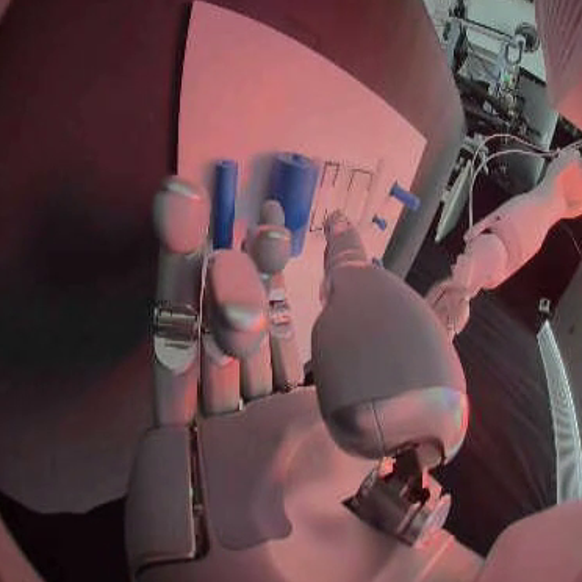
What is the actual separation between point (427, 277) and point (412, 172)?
1780mm

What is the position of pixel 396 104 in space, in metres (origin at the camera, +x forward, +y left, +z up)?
(0.197, -0.129, 0.184)

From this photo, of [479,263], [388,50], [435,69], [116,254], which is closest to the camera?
[116,254]

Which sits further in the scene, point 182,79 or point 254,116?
point 254,116

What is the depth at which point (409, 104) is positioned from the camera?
212 mm

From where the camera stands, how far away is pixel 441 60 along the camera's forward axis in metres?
0.205

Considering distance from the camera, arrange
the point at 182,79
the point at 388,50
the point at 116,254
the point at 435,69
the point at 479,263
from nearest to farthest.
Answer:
the point at 182,79, the point at 116,254, the point at 388,50, the point at 435,69, the point at 479,263

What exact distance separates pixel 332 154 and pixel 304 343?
24.7 centimetres

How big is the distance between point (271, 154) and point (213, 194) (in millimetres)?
49

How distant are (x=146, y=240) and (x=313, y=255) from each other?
0.172 m

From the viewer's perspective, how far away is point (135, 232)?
4.29 inches

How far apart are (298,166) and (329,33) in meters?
0.094

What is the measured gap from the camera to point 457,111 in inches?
13.66

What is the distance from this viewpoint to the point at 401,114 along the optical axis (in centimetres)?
21.4

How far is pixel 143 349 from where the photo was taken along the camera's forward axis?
0.152m

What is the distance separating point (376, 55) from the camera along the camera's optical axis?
0.142 m

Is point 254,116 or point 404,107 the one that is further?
point 404,107

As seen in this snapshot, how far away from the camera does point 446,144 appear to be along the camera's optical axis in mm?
391

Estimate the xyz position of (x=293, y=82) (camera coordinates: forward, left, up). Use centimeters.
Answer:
(11.8, 0.0, 11.6)

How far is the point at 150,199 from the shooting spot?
109 millimetres

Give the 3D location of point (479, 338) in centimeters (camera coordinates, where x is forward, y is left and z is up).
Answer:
(131.4, -155.7, -36.0)

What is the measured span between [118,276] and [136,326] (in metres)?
0.039

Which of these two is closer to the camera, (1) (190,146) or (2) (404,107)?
(1) (190,146)
